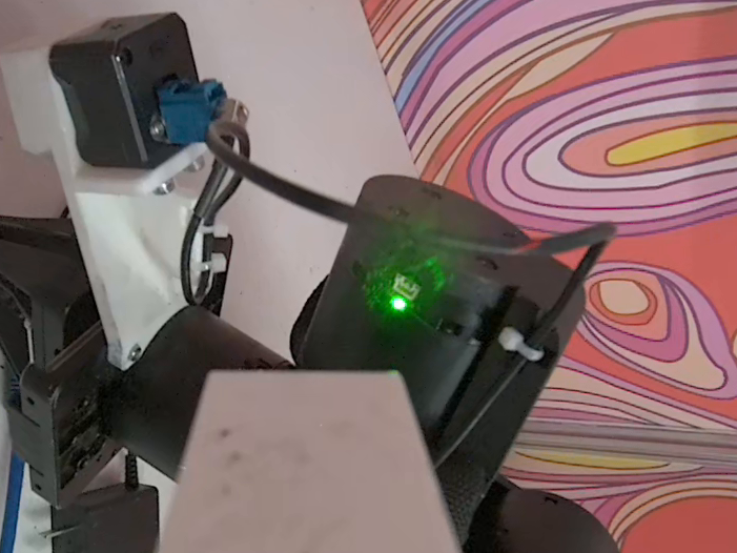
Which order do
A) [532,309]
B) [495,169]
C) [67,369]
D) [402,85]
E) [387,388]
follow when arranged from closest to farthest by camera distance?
[387,388] < [532,309] < [67,369] < [402,85] < [495,169]

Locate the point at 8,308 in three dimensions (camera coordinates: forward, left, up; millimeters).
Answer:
(260, 139, -12)

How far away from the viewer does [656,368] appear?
94.3 centimetres

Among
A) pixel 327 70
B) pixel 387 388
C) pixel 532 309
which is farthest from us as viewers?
pixel 327 70

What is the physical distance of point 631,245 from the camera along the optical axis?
81.5 cm

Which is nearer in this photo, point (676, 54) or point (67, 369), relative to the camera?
point (67, 369)

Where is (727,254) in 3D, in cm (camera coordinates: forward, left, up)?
(79.5, -36.9, 1.3)

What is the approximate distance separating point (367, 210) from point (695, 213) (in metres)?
0.664

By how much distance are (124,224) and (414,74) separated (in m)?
0.557

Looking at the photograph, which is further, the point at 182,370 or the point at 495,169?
the point at 495,169

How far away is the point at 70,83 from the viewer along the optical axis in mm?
188

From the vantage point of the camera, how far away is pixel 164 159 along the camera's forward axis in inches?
7.70

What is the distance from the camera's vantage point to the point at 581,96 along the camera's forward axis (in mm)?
709

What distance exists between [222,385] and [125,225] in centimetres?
14.3

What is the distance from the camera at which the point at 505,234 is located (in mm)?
211

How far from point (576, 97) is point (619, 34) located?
0.063m

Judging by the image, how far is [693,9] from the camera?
0.637 m

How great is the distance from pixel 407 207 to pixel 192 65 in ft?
0.230

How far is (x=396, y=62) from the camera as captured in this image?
723mm

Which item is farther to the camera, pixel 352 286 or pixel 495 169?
pixel 495 169

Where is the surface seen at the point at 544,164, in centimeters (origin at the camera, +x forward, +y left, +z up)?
(76.8, -17.3, 9.9)

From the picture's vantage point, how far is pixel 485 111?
74.0 cm

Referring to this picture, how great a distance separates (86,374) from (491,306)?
0.127 meters
